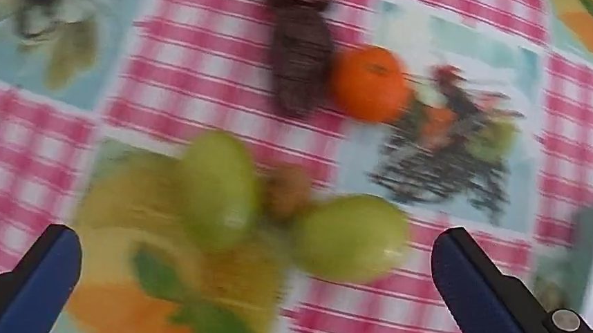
**Planning a pinch grasp: is the orange at (x=370, y=86) narrower than the 8 centimeters finger gap?**
yes

**At what distance from the camera does the green fruit at (x=350, y=239) appear?**
16.2 centimeters.

**Give me the depth of the orange at (x=370, y=86).**
Approximately 19.3 centimeters.

